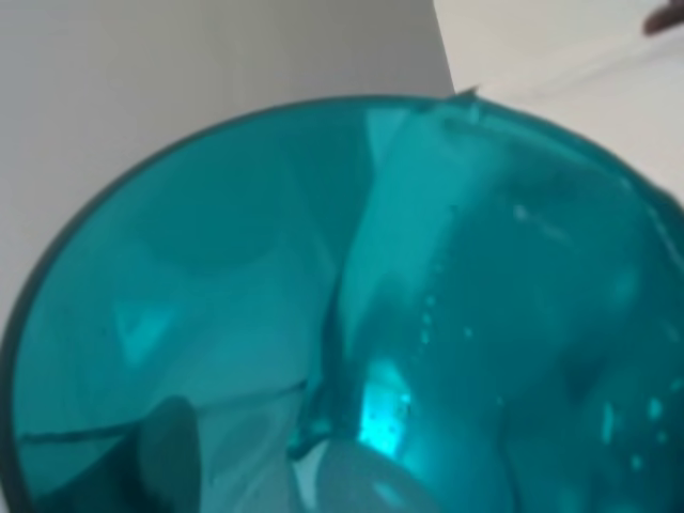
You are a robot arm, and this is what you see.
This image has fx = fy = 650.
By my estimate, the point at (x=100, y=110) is 34 centimeters from the camera.
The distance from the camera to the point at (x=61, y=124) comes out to 33 centimeters.
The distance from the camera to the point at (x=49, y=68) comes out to 33 centimeters.
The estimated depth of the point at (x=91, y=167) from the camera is 33 centimeters.
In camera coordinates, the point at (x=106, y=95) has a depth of 34 centimeters.
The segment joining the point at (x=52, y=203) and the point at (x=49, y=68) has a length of 7 centimeters.
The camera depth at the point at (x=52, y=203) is 32 centimeters.
